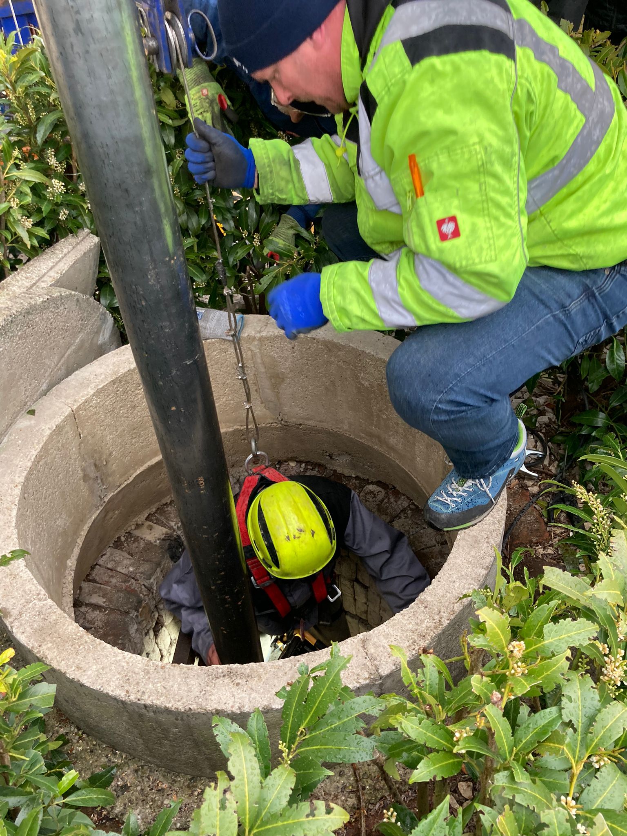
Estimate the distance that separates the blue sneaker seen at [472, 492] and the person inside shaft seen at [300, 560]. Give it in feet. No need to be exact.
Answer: 2 ft
